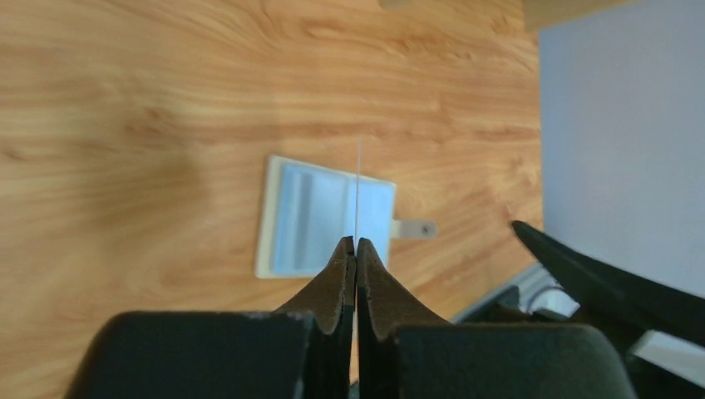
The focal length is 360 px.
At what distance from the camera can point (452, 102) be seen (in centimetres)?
49.4

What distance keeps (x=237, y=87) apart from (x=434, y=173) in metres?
0.27

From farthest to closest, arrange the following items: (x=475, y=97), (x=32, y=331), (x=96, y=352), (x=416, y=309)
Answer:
(x=475, y=97), (x=32, y=331), (x=416, y=309), (x=96, y=352)

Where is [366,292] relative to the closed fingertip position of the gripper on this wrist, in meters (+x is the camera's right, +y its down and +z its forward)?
(0.003, 0.005, -0.059)

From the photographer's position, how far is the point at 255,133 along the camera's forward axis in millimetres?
299

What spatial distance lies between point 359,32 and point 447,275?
1.080ft

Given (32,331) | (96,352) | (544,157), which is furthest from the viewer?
(544,157)

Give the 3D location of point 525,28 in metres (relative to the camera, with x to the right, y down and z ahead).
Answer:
(0.304, -0.318, 0.649)

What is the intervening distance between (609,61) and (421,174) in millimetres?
480

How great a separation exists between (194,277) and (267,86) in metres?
0.17

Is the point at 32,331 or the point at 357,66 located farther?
the point at 357,66

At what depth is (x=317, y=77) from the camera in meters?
0.34

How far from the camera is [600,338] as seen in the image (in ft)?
0.11

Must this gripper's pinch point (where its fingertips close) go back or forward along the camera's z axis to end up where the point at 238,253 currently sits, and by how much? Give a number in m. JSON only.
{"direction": "forward", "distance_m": 0.142}

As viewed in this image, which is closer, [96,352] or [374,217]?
[96,352]

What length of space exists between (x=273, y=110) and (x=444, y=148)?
0.26 meters

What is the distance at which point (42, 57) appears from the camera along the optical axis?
20.6 cm

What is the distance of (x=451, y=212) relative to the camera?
50.1 centimetres

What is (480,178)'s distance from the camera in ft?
1.82

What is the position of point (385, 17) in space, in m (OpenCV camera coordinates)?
(0.029, -0.207, 0.399)

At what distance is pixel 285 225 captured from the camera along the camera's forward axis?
312 mm

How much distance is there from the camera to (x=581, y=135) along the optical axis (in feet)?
2.30

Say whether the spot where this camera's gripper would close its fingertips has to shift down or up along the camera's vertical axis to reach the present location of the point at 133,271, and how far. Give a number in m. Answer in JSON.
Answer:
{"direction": "down", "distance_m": 0.029}

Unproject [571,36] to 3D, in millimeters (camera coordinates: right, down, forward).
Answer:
(409, -320, 684)

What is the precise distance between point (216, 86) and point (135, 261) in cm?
14.0

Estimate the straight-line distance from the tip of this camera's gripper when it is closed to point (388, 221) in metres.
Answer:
0.25
